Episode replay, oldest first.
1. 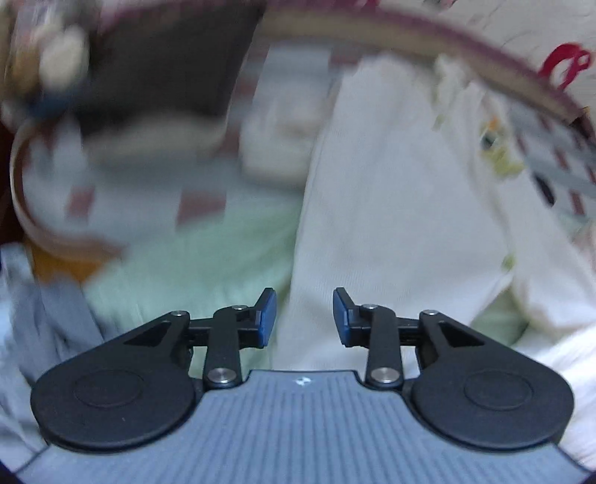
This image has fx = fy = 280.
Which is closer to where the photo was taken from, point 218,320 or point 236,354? point 236,354
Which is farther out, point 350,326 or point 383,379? point 350,326
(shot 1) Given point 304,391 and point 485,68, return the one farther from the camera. point 485,68
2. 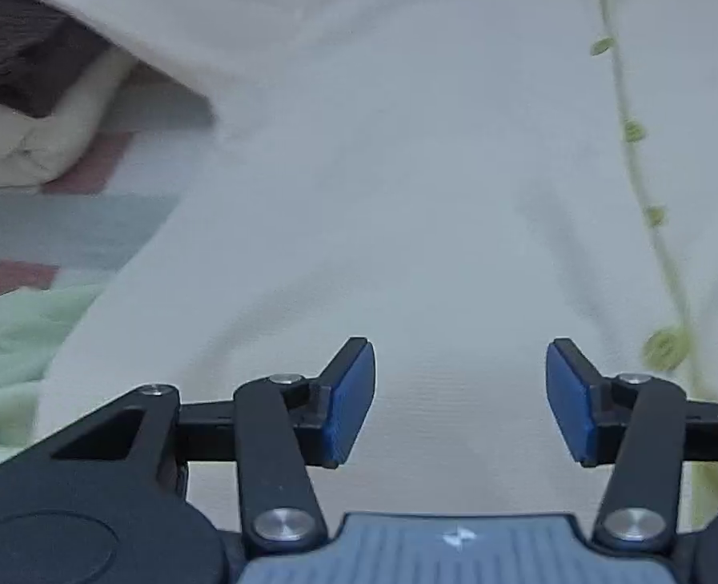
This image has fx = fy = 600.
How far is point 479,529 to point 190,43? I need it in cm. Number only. 41.6
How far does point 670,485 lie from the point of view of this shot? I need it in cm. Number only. 6.8
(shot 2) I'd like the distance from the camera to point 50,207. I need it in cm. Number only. 40.0
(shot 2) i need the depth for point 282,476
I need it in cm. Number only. 7.9
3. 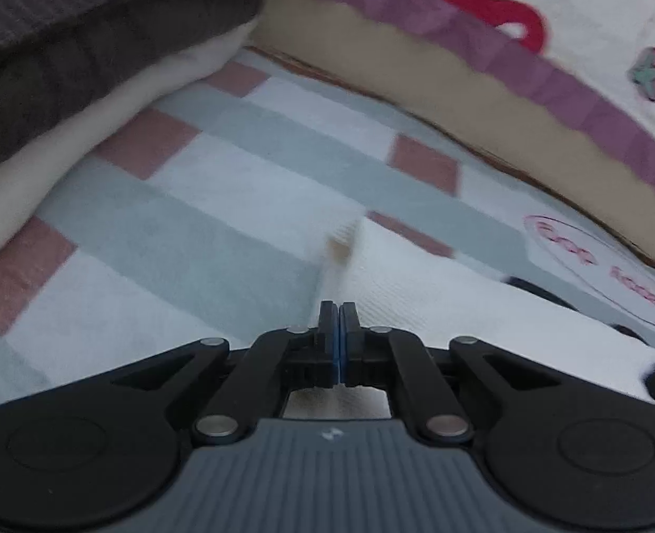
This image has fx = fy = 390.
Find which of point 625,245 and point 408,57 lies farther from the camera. point 625,245
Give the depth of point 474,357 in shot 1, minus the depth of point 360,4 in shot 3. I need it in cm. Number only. -25.3
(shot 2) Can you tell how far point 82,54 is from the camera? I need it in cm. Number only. 38.1
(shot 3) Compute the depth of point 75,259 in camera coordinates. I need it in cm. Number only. 19.5
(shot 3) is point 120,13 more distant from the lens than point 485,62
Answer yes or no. No.
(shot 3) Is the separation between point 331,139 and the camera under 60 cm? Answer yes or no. Yes.
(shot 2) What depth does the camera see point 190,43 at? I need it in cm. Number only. 39.9
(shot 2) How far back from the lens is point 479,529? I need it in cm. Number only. 6.8
